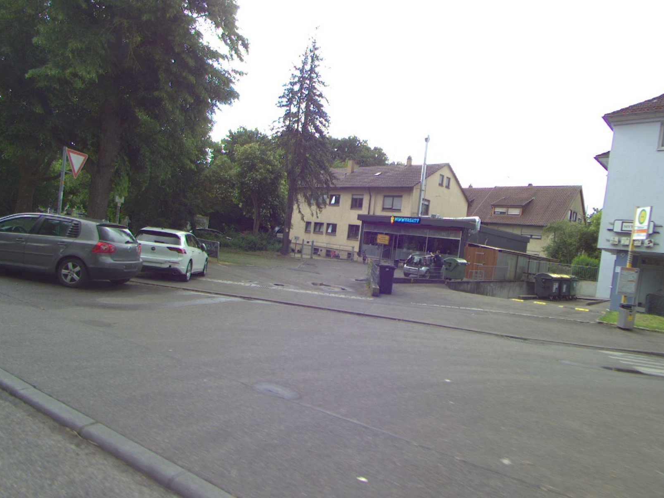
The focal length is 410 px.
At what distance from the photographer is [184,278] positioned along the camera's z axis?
12054 mm

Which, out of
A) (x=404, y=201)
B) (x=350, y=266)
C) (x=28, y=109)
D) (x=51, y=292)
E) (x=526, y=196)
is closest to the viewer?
(x=51, y=292)

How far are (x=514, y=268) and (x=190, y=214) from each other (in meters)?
24.3

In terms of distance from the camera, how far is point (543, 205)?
49.2 meters

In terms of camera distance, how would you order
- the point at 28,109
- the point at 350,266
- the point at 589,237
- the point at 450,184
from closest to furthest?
the point at 28,109 → the point at 350,266 → the point at 450,184 → the point at 589,237

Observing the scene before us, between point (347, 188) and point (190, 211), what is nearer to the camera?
point (190, 211)

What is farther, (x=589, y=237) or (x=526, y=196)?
(x=526, y=196)

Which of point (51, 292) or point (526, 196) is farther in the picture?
point (526, 196)

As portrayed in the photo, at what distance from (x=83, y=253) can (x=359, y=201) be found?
30.6m

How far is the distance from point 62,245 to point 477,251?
24885mm

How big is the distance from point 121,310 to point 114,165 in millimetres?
12168

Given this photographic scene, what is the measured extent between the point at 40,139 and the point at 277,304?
10.9m

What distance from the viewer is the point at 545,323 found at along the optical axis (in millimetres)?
11699

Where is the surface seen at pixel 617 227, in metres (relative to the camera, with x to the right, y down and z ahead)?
(12.88, -0.95, 17.64)

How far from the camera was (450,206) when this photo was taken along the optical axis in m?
37.9

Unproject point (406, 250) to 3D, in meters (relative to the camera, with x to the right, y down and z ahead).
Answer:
(6.07, 0.14, 32.89)

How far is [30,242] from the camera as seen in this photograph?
9200mm

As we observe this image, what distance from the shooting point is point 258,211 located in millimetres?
33315

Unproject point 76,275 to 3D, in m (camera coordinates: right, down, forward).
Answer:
(-5.43, 0.55, 9.15)

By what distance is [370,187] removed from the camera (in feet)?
120

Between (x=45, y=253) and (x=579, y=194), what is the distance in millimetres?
55079

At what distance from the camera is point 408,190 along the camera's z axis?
34.2 metres

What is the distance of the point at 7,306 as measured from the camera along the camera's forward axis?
675cm
